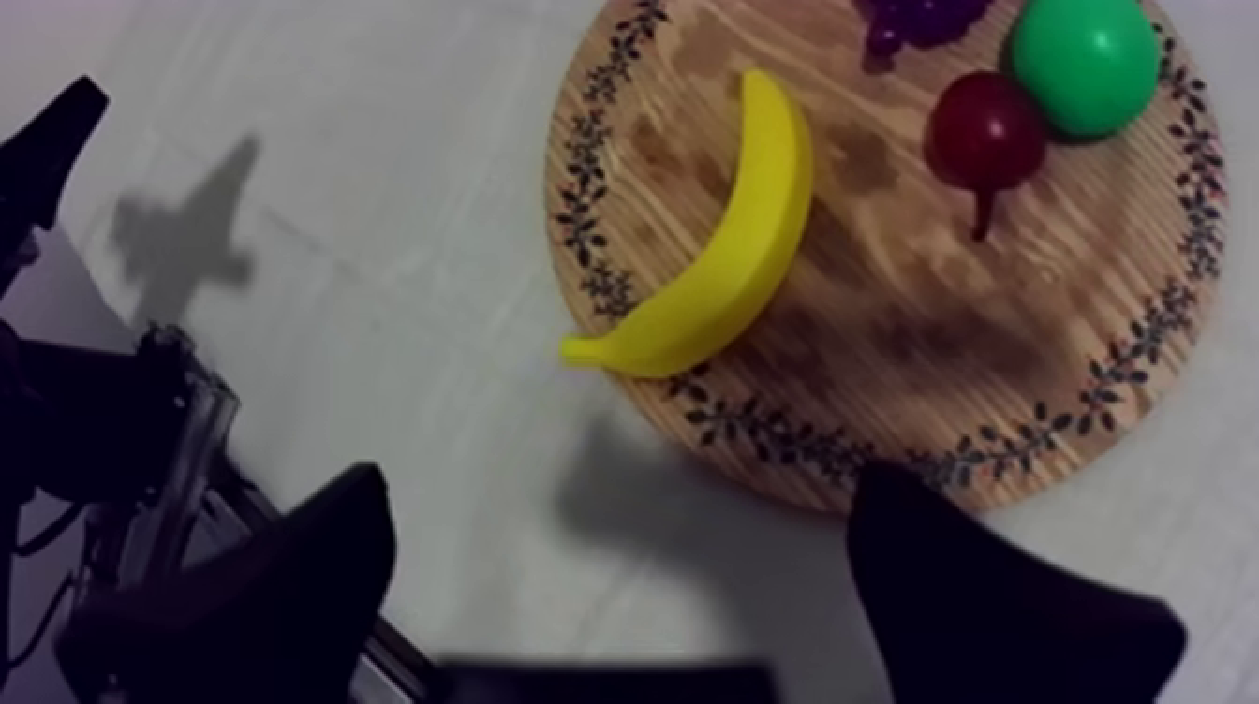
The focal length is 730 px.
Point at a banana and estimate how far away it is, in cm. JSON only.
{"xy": [727, 234], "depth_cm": 27.2}
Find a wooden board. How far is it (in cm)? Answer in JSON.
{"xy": [902, 375], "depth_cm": 27.5}
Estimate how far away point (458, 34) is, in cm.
37.7
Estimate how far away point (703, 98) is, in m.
0.322
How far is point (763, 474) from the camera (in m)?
0.279
